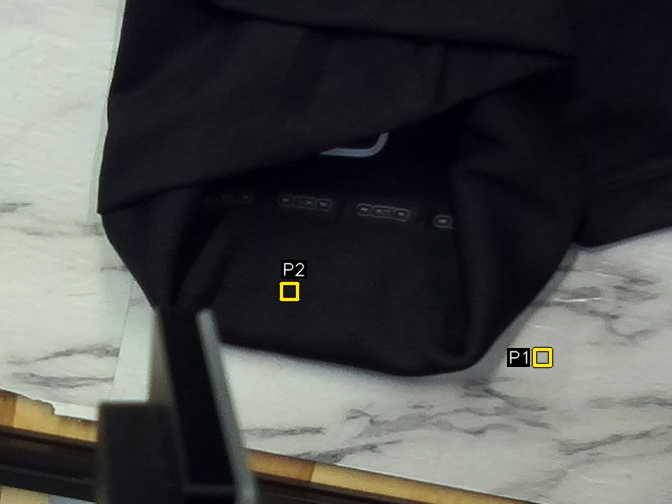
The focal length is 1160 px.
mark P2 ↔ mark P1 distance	11.1 cm
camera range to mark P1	51.2 cm
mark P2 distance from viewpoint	47.9 cm
